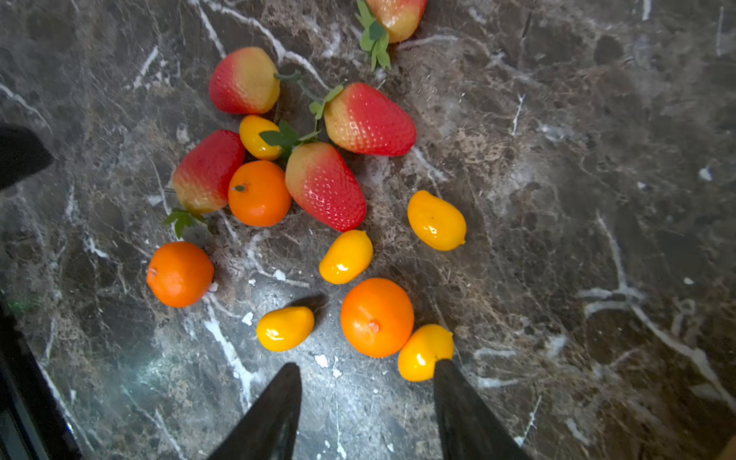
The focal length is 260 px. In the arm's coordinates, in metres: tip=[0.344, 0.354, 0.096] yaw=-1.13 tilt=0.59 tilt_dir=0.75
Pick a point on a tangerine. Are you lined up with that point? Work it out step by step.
Tangerine: pixel (377, 317)
Spot straight below the gripper: (382, 333)
Offset right in the image ≈ -0.003 m
Offset up in the image ≈ 0.008 m
Image right, in the arm's axes = (cos(yaw), sin(yaw)) = (cos(-1.13), sin(-1.13)) = (0.427, -0.904)
Image up, in the arm's axes = (-sin(yaw), cos(yaw)) = (0.904, 0.427)
Move = offset right * image right + offset up * image up = -0.003 * (0.427, -0.904) + 0.008 * (0.904, 0.427) = (0.006, 0.006) m
New position = tip + move = (0.344, 0.354) + (0.006, 0.006) = (0.350, 0.360) m
Distance to move = sqrt(0.006^2 + 0.006^2) = 0.008 m
Lined up (within 0.02 m)? 0.008 < 0.02, so yes
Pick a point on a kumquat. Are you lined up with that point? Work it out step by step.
Kumquat: pixel (424, 353)
Spot straight below the gripper: (382, 333)
Offset right in the image ≈ 0.023 m
Offset up in the image ≈ -0.012 m
Image right, in the arm's axes = (cos(yaw), sin(yaw)) = (cos(-1.13), sin(-1.13)) = (0.427, -0.904)
Image up, in the arm's axes = (-sin(yaw), cos(yaw)) = (0.904, 0.427)
Move = offset right * image right + offset up * image up = 0.023 * (0.427, -0.904) + (-0.012) * (0.904, 0.427) = (-0.001, -0.026) m
New position = tip + move = (0.344, 0.354) + (-0.001, -0.026) = (0.343, 0.328) m
Distance to move = sqrt((-0.001)^2 + (-0.026)^2) = 0.026 m
Lined up (within 0.02 m)? 0.026 >= 0.02, so no
